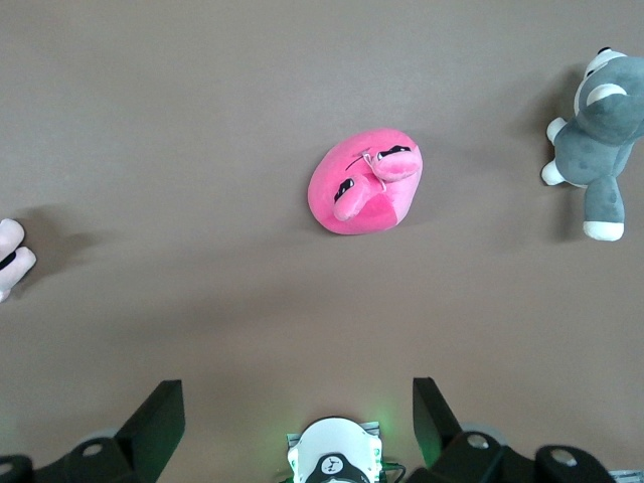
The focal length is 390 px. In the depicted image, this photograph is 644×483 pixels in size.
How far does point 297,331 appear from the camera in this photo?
2.398ft

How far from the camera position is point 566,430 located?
78.2 centimetres

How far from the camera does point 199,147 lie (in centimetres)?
65.8

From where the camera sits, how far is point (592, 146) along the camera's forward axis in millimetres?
581

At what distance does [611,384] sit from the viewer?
0.76 metres

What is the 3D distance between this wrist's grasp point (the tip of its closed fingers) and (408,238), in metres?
0.56

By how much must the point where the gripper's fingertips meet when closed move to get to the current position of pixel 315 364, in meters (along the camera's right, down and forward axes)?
(-0.006, 0.173, 0.582)

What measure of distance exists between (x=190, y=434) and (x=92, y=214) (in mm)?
465

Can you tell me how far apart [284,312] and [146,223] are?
292 millimetres

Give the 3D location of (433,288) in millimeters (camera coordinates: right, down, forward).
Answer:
(200, 83, 717)

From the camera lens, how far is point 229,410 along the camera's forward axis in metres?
0.76

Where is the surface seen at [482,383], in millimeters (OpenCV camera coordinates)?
(310, 276, 759)

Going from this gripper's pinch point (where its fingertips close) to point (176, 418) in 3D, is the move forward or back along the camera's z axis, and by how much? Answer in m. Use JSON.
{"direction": "back", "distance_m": 0.020}

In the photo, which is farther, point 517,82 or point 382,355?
point 382,355

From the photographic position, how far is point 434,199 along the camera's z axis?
2.240ft

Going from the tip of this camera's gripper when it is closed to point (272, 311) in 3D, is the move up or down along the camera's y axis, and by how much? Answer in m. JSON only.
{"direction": "down", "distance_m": 0.067}

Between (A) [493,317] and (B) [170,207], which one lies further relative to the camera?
(A) [493,317]

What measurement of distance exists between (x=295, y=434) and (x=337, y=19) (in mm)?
762

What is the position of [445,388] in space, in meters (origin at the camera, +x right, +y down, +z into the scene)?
(0.237, 0.286, 0.760)

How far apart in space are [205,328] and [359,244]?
328 mm

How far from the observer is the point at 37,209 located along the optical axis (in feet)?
2.22

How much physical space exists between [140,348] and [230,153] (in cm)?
40.7

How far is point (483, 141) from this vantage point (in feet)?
2.17

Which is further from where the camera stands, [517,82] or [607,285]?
[607,285]

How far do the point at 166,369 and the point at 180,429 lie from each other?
66.8 cm
